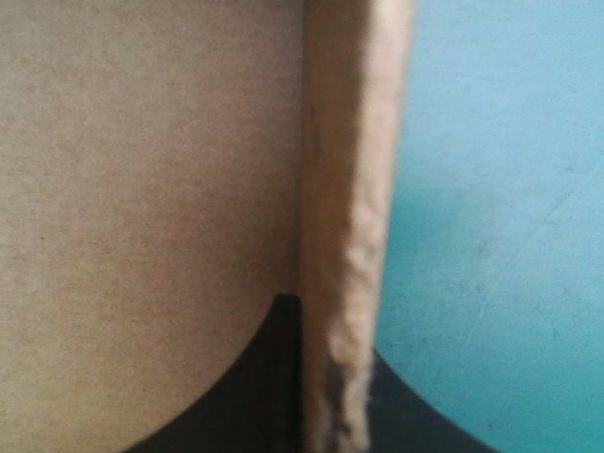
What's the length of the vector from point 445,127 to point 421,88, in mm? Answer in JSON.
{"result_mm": 14}
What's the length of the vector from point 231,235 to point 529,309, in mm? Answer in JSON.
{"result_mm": 102}
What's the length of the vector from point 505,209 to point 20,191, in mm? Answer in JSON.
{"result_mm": 154}
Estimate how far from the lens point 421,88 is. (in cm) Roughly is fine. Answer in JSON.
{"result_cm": 15}
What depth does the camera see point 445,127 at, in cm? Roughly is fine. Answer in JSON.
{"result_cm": 15}
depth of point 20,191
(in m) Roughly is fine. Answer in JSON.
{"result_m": 0.15}
